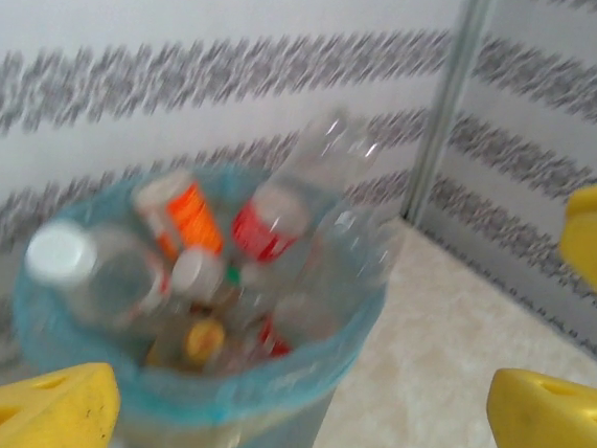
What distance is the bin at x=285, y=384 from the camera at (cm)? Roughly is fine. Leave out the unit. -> 24
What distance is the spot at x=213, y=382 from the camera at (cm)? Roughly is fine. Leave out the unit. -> 23
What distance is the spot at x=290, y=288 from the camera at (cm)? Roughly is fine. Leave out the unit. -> 39
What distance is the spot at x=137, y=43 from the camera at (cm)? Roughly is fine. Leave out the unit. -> 43
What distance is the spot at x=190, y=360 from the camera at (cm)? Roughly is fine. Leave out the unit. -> 32
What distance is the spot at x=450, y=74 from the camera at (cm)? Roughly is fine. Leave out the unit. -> 75
